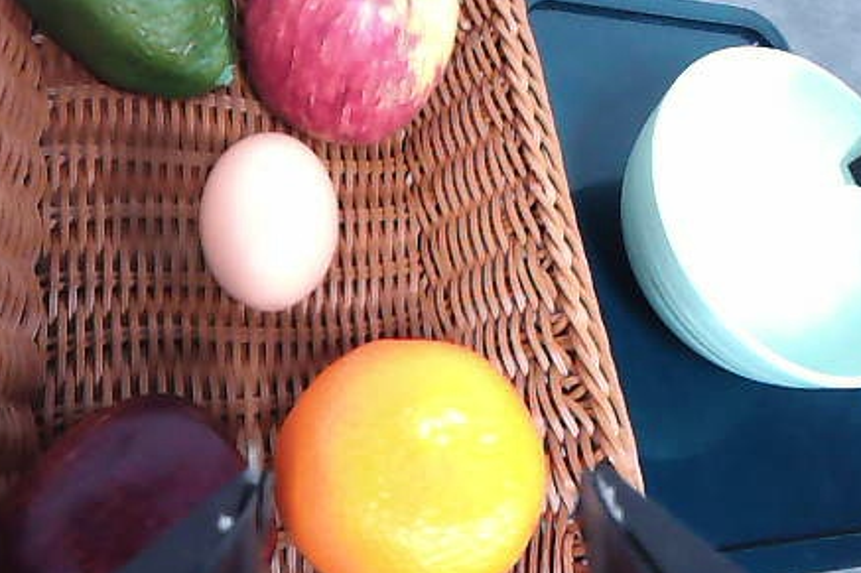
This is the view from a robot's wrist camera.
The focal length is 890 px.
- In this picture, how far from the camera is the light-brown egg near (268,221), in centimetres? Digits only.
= 27.0
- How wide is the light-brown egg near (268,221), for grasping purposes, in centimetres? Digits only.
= 4.2
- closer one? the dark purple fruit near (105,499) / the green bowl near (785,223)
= dark purple fruit
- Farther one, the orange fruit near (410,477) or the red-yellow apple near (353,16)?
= red-yellow apple
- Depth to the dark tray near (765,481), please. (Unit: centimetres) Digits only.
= 35.8
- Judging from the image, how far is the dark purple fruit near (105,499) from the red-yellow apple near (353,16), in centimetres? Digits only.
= 15.8
